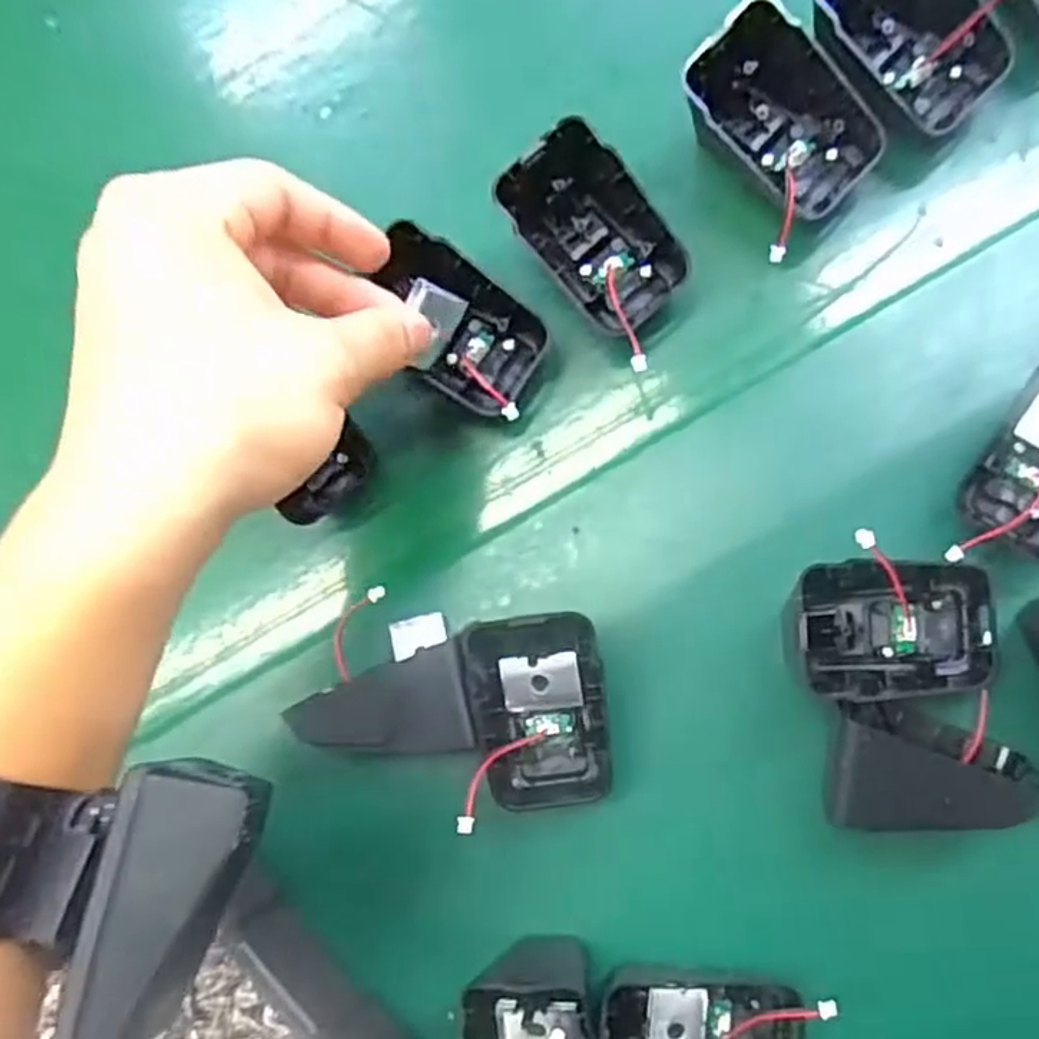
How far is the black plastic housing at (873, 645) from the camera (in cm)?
29.0
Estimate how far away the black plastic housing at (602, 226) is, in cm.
32.0
